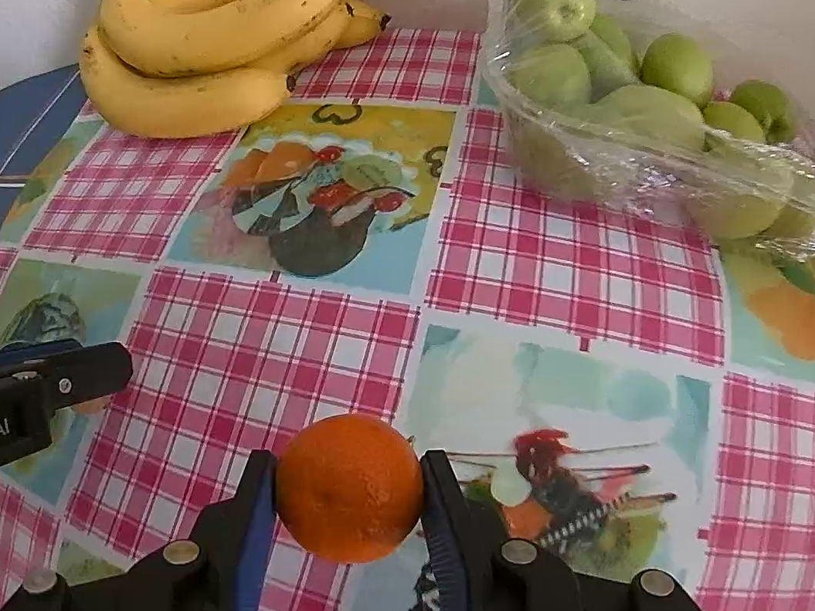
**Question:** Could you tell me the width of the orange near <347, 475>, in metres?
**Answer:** 0.034 metres

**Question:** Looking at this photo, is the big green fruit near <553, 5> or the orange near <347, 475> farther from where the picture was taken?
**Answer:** The big green fruit

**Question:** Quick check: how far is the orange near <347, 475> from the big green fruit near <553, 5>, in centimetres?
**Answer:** 20.5 centimetres

